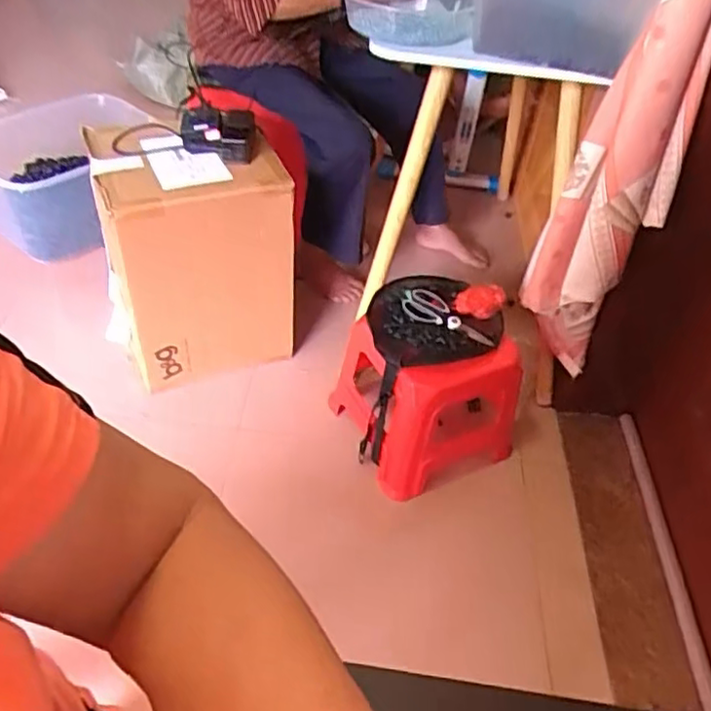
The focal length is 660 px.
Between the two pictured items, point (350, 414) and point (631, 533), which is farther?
point (350, 414)

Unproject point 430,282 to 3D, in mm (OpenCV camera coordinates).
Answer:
(154, -148, 1349)

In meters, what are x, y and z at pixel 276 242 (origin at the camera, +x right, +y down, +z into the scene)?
(-0.163, -0.233, 1.351)

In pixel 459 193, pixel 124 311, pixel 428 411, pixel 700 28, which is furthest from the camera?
pixel 459 193

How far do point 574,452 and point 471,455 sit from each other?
273 millimetres

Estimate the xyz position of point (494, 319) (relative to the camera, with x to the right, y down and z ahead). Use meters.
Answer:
(0.277, -0.071, 1.316)

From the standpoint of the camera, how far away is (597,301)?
1203 mm

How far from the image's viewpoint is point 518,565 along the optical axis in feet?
4.425

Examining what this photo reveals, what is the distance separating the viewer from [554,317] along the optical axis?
4.336ft

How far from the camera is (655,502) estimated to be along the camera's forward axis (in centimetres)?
127.5

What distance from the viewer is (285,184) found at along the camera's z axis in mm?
1278

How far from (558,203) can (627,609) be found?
0.746 meters

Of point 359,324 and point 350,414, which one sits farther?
point 350,414

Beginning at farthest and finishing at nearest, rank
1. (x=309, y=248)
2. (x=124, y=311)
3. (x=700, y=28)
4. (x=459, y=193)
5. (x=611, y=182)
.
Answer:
(x=459, y=193)
(x=309, y=248)
(x=124, y=311)
(x=611, y=182)
(x=700, y=28)

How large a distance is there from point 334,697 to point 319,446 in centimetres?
119.4

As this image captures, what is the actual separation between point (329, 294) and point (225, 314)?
0.365 metres

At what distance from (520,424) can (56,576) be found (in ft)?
4.316

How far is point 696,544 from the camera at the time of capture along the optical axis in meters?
1.133

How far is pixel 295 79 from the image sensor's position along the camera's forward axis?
143.2cm

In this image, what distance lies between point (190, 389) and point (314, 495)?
37.2 centimetres

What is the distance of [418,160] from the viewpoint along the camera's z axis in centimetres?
129.2

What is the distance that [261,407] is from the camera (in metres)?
1.531
